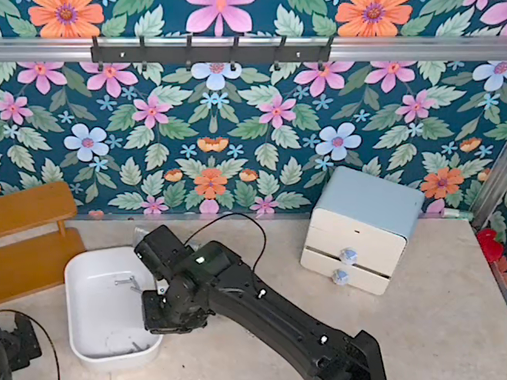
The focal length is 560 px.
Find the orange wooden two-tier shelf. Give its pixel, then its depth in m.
(8, 245), 1.175 m
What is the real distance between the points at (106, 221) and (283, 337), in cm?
66.6
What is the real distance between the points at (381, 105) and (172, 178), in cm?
43.0
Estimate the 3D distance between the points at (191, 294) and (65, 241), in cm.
51.8
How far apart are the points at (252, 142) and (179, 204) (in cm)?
21.8
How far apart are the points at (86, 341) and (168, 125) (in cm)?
44.1
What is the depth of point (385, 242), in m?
0.986
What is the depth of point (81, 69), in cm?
100.0
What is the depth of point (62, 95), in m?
1.037
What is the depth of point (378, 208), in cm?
102.6
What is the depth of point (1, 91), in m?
1.031
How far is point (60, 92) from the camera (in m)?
1.032
